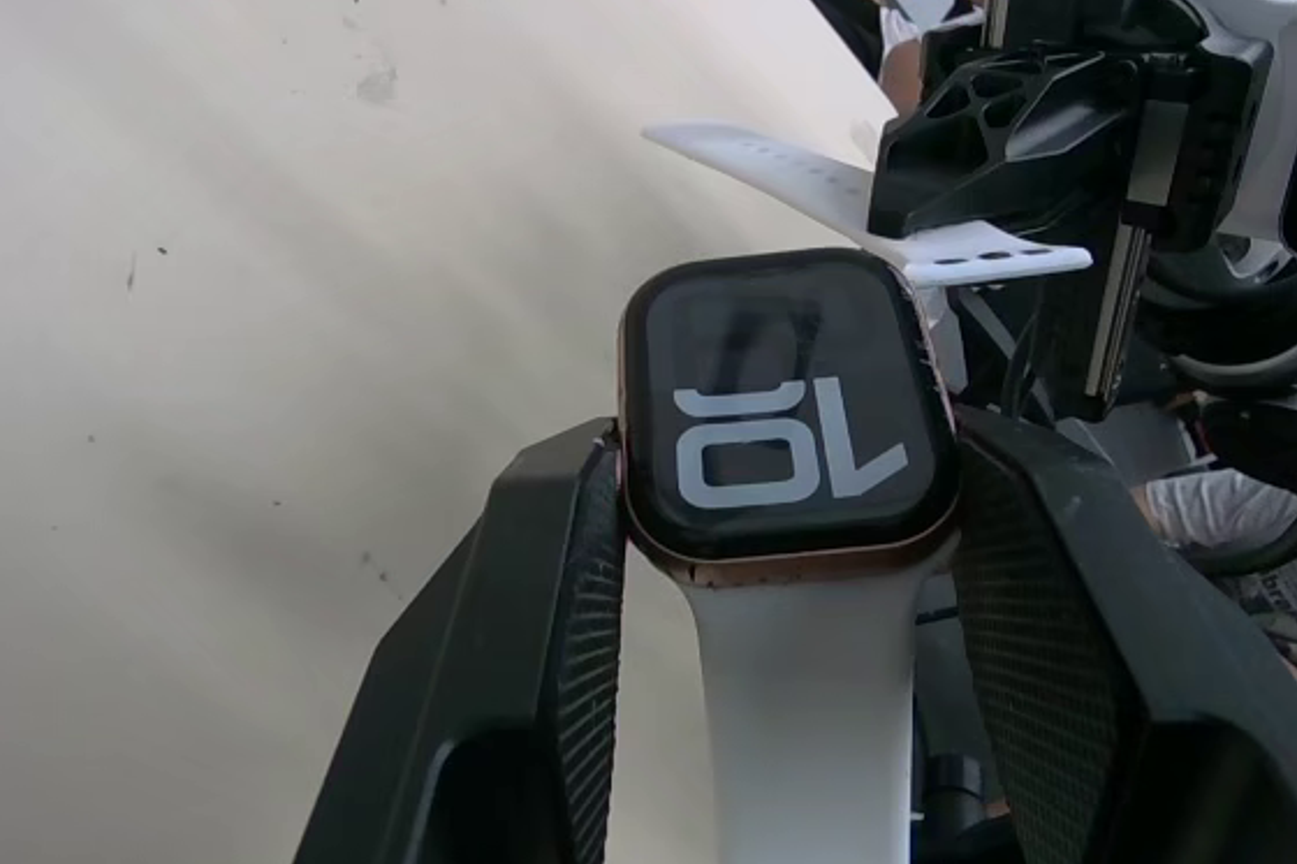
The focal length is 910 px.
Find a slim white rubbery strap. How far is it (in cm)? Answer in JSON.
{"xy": [809, 661], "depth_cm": 9.1}
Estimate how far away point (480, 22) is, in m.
0.25
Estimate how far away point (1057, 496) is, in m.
0.07
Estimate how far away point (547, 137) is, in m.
0.25
